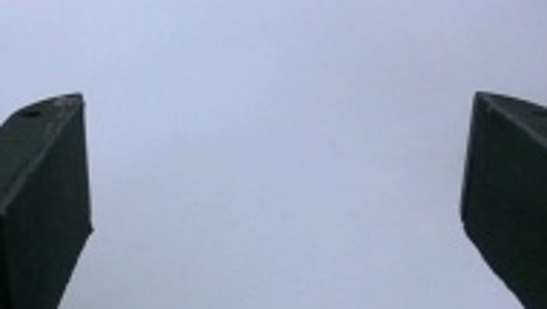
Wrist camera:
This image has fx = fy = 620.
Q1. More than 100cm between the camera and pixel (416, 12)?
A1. No.

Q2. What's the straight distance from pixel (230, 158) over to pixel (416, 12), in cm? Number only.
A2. 26.4

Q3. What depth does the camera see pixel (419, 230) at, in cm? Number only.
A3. 37.5

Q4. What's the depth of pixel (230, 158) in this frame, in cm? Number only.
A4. 37.6

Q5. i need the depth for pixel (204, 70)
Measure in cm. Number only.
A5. 42.8

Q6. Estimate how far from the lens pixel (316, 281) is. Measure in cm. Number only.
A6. 33.2

